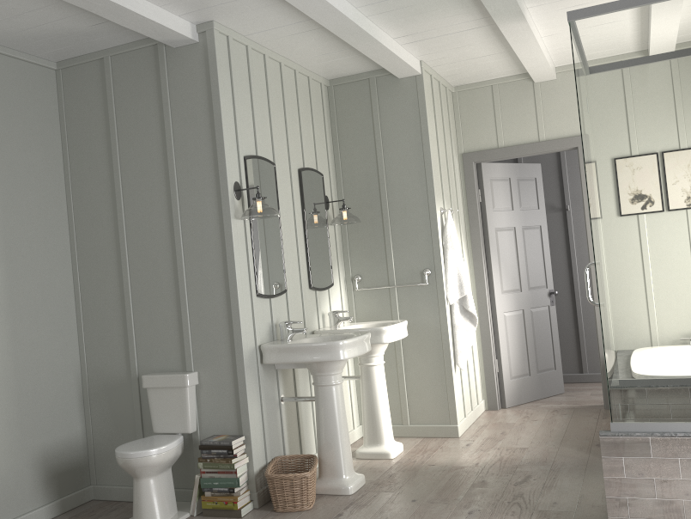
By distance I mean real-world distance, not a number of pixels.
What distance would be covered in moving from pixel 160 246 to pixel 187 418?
1025mm

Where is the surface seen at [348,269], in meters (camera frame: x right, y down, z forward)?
(0.02, 0.08, 5.91)

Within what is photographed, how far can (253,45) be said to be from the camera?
4744 millimetres

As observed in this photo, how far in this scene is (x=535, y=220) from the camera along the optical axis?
7.02 m

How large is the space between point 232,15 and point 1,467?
9.22ft

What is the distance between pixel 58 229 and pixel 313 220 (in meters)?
1.75

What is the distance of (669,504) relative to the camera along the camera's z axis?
11.2 feet

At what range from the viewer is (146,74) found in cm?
447

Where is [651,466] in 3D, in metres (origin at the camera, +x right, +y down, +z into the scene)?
(1.32, 0.89, 3.42)

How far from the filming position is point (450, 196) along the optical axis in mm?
6174

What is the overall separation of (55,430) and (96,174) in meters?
1.58

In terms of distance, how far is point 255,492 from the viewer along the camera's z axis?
167 inches

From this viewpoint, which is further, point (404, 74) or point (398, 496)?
point (404, 74)

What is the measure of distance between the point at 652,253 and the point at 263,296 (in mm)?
2143

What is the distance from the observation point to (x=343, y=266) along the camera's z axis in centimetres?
591

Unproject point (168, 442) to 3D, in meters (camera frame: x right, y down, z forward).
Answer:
(-0.97, 1.01, 4.10)

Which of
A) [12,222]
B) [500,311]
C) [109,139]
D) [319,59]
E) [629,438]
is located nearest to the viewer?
[629,438]

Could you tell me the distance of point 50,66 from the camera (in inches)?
183

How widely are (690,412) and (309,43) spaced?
309cm

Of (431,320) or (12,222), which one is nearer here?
(12,222)

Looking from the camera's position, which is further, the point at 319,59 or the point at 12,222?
the point at 319,59

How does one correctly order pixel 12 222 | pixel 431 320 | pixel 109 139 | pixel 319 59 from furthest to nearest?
pixel 431 320 → pixel 319 59 → pixel 109 139 → pixel 12 222

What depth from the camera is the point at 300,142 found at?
210 inches
